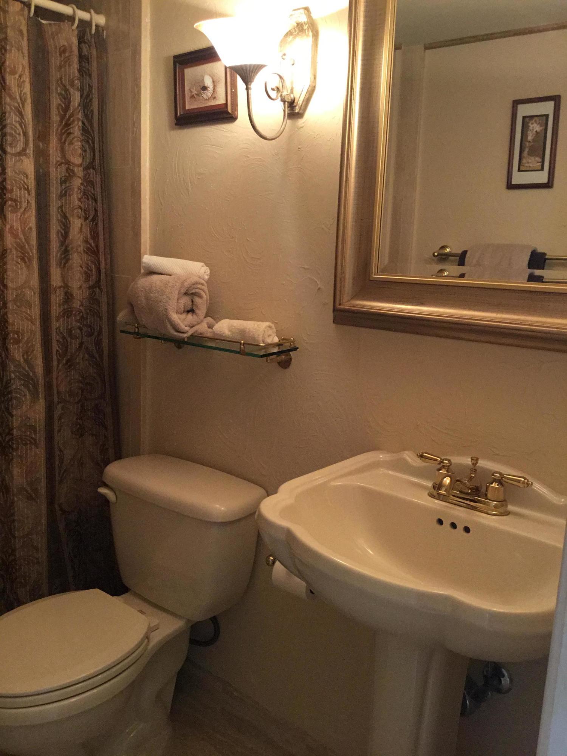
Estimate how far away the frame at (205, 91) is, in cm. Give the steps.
Edges: (206, 47), (206, 124)
Physical size ≈ 19.8 cm
Size in the image = 124 − 47 = 77 px
Focal length ≈ 680 px
Distance = focal length × physical size ÷ size in the image = 680 × 19.8 ÷ 77 = 174.9 cm
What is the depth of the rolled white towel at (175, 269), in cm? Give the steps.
Edges: (141, 262), (210, 272)
Physical size ≈ 18.7 cm
Size in the image = √((210 − 141)² + (272 − 262)²) = 70 px
Distance = focal length × physical size ÷ size in the image = 680 × 18.7 ÷ 70 = 181.7 cm
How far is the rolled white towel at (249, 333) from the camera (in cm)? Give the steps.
Edges: (212, 329), (276, 334)
Physical size ≈ 16.3 cm
Size in the image = √((276 − 212)² + (334 − 329)²) = 64 px
Distance = focal length × physical size ÷ size in the image = 680 × 16.3 ÷ 64 = 173.2 cm
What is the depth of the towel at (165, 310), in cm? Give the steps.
Edges: (127, 299), (209, 299)
Physical size ≈ 22.4 cm
Size in the image = 209 − 127 = 82 px
Distance = focal length × physical size ÷ size in the image = 680 × 22.4 ÷ 82 = 185.8 cm
